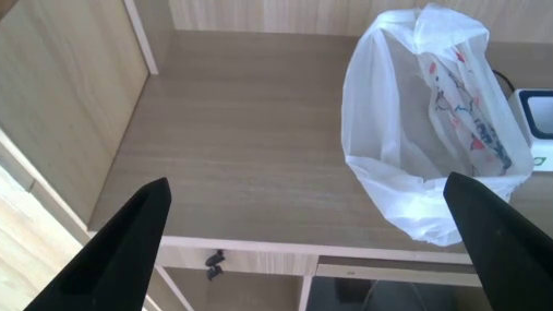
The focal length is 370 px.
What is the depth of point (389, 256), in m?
0.461
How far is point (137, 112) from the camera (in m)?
0.586
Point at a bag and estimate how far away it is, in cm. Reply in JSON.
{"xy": [431, 127], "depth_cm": 52.8}
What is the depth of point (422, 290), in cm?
111.2
